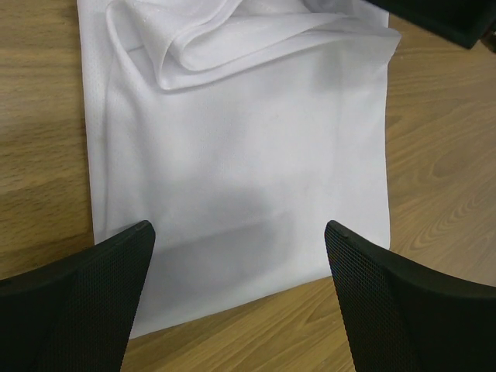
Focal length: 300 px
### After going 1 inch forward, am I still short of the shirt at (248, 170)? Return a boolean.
True

